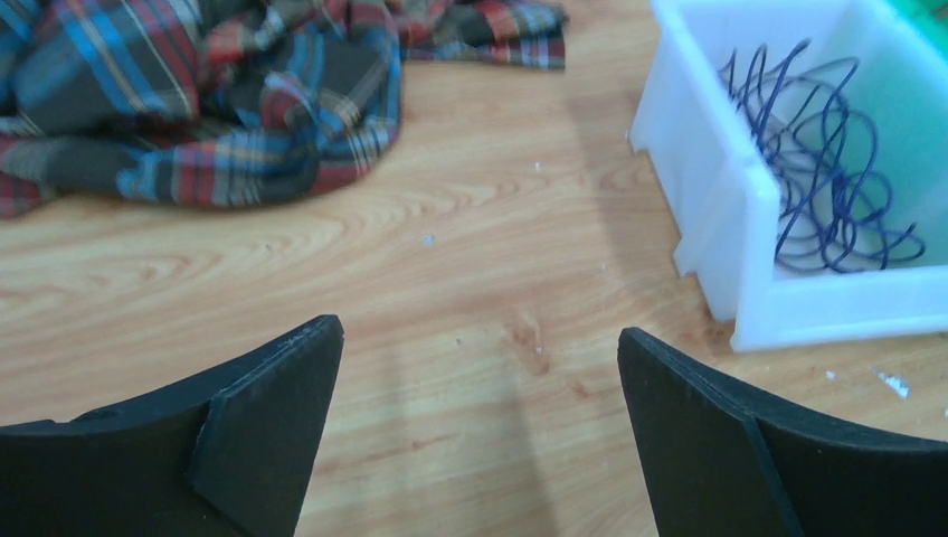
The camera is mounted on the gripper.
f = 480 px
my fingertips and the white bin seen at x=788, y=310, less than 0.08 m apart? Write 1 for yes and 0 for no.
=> 0
